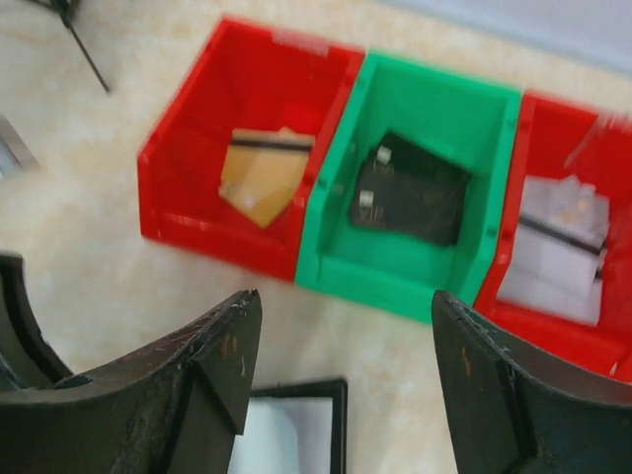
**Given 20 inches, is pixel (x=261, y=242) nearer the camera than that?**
Yes

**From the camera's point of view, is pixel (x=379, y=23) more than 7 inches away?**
Yes

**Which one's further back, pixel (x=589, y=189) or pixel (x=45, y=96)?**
Pixel (x=45, y=96)

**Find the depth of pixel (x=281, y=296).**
Roughly 13.1 inches

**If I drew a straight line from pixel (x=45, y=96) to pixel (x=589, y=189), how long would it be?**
Roughly 19.8 inches

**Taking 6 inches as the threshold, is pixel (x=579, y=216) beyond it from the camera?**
Yes

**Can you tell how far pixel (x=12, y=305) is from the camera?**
Roughly 7.8 inches

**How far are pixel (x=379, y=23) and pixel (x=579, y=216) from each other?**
Roughly 11.0 inches

